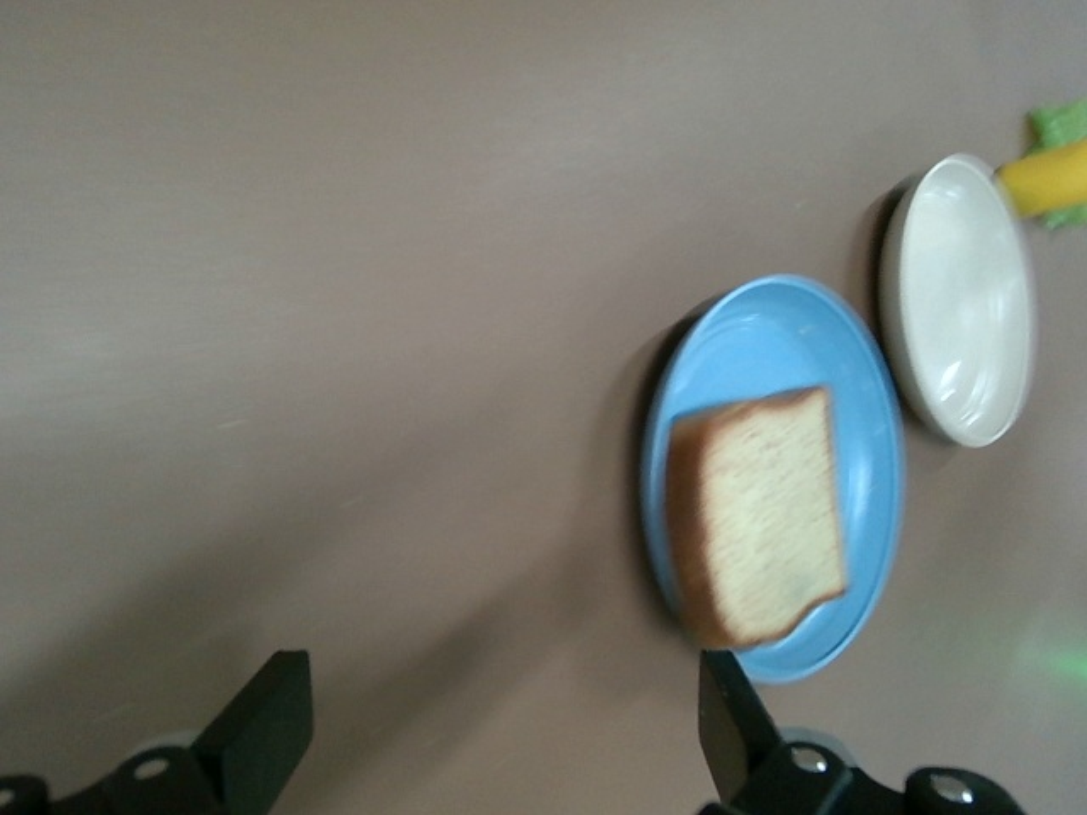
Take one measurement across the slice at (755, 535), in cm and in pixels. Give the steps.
Physical span ≈ 10.7 cm
Opposite edges: (743, 402), (765, 641)
Span in pixels = sqrt((765 - 743)^2 + (641 - 402)^2) = 240 px
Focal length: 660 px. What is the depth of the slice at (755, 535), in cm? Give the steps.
Distance from the camera = focal length * physical span / span in pixels = 660 * 10.7 / 240 = 29.4 cm
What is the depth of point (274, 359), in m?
0.215
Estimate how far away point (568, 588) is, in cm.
27.9
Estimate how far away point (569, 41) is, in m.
0.292
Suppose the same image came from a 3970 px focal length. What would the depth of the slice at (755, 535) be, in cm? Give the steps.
Distance from the camera = focal length * physical span / span in pixels = 3970 * 10.7 / 240 = 177.0 cm
